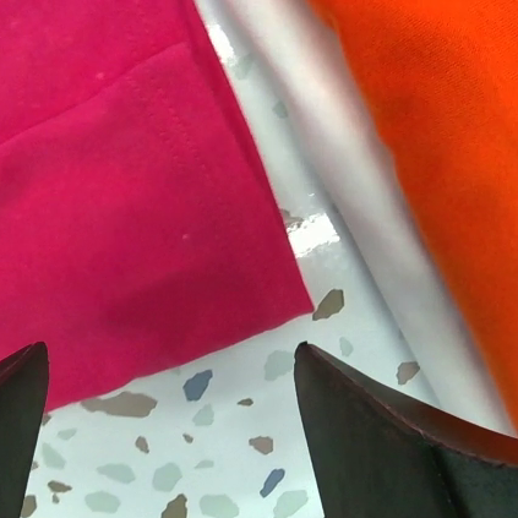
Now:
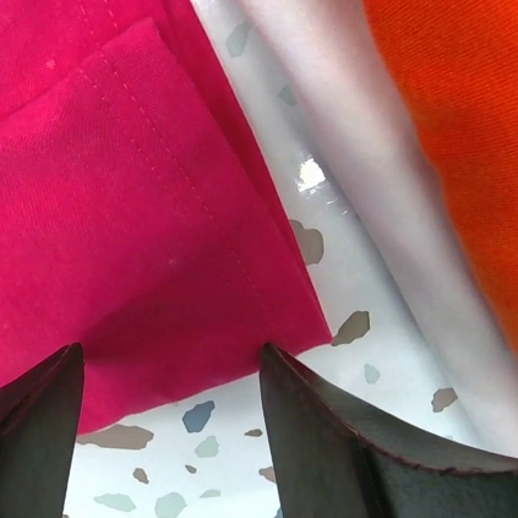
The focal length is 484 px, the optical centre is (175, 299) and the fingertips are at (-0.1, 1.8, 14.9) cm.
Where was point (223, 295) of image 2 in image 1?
[225, 269]
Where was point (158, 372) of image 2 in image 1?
[166, 340]
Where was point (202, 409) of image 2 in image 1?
[201, 378]
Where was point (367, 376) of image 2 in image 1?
[343, 349]
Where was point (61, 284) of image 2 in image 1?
[91, 254]
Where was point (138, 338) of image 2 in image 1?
[152, 306]
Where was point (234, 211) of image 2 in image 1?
[236, 198]
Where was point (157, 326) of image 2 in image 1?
[168, 295]
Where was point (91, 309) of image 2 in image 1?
[113, 277]
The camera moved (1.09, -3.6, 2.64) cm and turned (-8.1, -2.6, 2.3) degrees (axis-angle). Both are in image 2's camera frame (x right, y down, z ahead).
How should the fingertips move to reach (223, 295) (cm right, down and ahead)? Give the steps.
In image 1: (225, 269)
Lens distortion: small
Without the rotation = (225, 269) rotated by (8.1, 2.6, -2.3) degrees = (246, 196)
Parallax in y = 196 - 295 = -99 px
Pixels from centre = 196 - 299 = -103 px
Depth = (focal length · move down - pixels from centre · move ahead) / parallax = (484 · (-3.6) - (-103) · 2.64) / (-99) = (-1742.4 - (-271.92)) / (-99) = -1470.48 / (-99) = 14.9 cm
Right of the camera = (x - centre x) · depth / focal length = (223 - 175) · 14.9 / 484 = 1.5 cm
Down from the camera = (y - centre y) · depth / focal length = (295 - 299) · 14.9 / 484 = -0.1 cm
From the fingertips = (right, down, depth) - fingertips = (1.5, -0.1, 14.9) - (-0.1, 1.8, 14.9) = (1.6, -1.9, 0.0) cm
Between the fingers? maybe
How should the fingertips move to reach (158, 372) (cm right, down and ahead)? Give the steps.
In image 1: (166, 340)
Lens distortion: small
Without the rotation = (166, 340) rotated by (8.1, 2.6, -2.3) degrees = (188, 271)
Parallax in y = 271 - 372 = -101 px
Pixels from centre = 271 - 299 = -28 px
Depth = (focal length · move down - pixels from centre · move ahead) / parallax = (484 · (-3.6) - (-28) · 2.64) / (-101) = (-1742.4 - (-73.92)) / (-101) = -1668.48 / (-101) = 16.5 cm
Right of the camera = (x - centre x) · depth / focal length = (158 - 175) · 16.5 / 484 = -0.6 cm
Down from the camera = (y - centre y) · depth / focal length = (372 - 299) · 16.5 / 484 = 2.5 cm
From the fingertips = (right, down, depth) - fingertips = (-0.6, 2.5, 16.5) - (-0.1, 1.8, 14.9) = (-0.5, 0.7, 1.6) cm
Between the fingers? maybe
